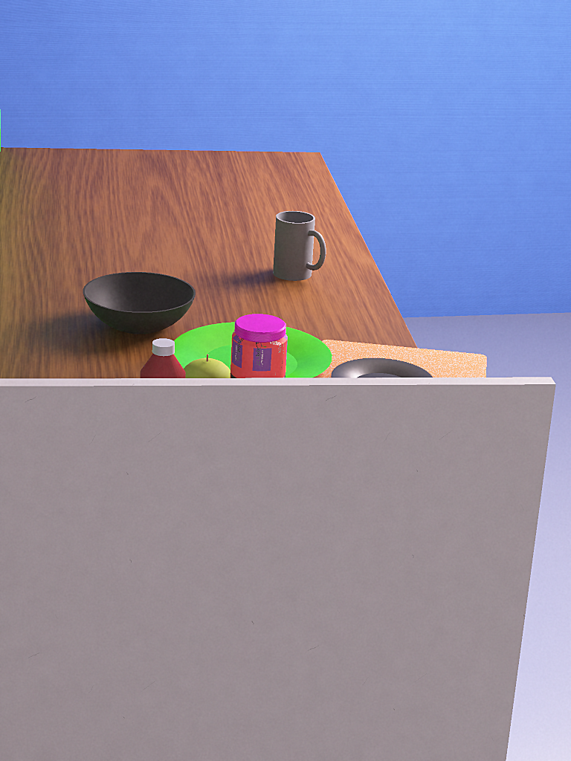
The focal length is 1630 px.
Query: Are the camera and point (128, 677) separated by more than 15 ft?
Result: no
Query: What distance is the bowl located at (139, 299) from the camera at? Measure in feet.
Result: 8.7
Query: depth of point (322, 244)
Measure in feet.
Result: 9.1
Query: Estimate the true distance between the mug located at (296, 246) and the bowl located at (139, 299). Measure in feet.
Result: 1.0
Query: How far is point (146, 212) to point (322, 244)? Measure in feet.
Result: 1.6
Query: Camera-to-point (389, 399) range? Measure in feet.
Result: 6.1
Query: Verify: point (146, 212) has smaller depth from the camera than point (349, 373).
Result: no
Query: Estimate depth: point (172, 313). Measure in feet.
Result: 8.3
